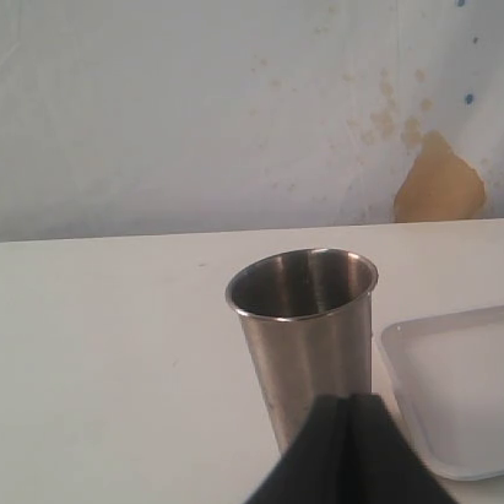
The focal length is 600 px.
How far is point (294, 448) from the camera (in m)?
0.09
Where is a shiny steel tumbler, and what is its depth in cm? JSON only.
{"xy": [302, 331], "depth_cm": 30.3}
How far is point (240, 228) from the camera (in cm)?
75.3
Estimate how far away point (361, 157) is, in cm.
70.8
